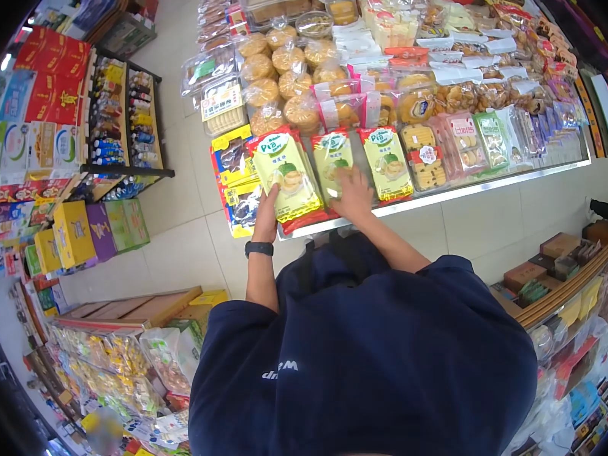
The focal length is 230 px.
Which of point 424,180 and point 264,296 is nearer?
point 264,296

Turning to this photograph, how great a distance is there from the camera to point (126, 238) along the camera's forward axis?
4.638ft

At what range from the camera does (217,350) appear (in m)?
0.310

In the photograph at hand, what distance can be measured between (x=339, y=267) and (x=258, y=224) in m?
0.198

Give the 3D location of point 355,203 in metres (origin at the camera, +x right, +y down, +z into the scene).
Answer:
(0.123, -0.060, 0.546)

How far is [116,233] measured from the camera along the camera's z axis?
4.321 ft

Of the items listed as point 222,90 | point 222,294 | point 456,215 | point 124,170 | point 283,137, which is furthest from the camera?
point 222,294

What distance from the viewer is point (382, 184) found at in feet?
2.040

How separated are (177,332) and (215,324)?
845 millimetres

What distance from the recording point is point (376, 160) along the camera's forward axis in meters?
0.617

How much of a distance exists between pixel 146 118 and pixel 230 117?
128.2cm

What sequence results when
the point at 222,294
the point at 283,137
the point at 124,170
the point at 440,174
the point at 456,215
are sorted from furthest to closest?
the point at 222,294 → the point at 456,215 → the point at 124,170 → the point at 440,174 → the point at 283,137

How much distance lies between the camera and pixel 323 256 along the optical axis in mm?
518

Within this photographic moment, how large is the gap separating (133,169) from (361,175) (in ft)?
4.716

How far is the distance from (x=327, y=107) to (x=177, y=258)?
1733 mm

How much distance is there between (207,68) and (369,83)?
594 millimetres

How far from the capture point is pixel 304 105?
52.0 centimetres

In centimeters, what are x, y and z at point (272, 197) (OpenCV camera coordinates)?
(-7.3, -6.8, 52.4)

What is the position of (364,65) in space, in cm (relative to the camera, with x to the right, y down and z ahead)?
(16.2, -44.5, 50.5)

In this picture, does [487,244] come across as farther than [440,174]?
Yes

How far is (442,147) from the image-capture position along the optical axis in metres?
0.564

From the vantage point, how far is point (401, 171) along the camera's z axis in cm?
61.2

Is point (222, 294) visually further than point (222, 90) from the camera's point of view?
Yes
